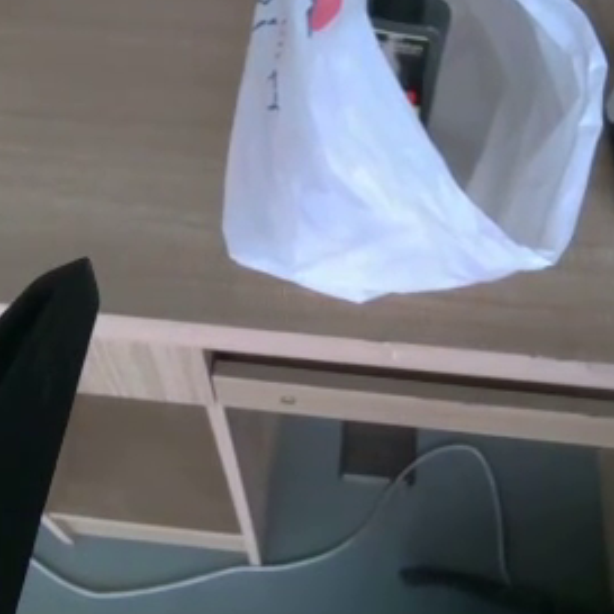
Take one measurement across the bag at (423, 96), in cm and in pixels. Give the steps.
True span: about 20.5 cm
Opposite edges: (245, 71), (602, 122)
Span in pixels = sqrt((602 - 245)^2 + (122 - 71)^2) = 361 px
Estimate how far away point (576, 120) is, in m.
0.396
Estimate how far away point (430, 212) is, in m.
0.342
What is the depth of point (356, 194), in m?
0.353
